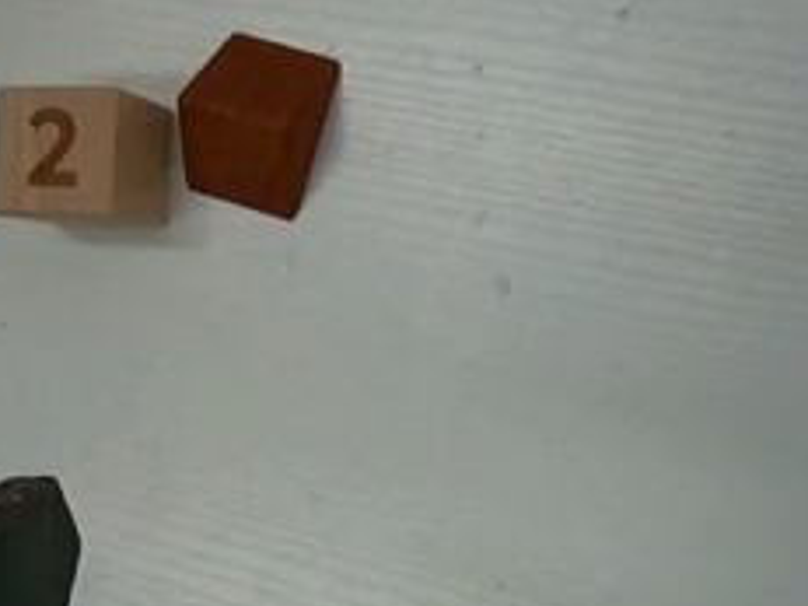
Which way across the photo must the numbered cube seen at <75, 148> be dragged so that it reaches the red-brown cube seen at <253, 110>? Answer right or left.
right

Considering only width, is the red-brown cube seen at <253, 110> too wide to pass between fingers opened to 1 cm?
yes

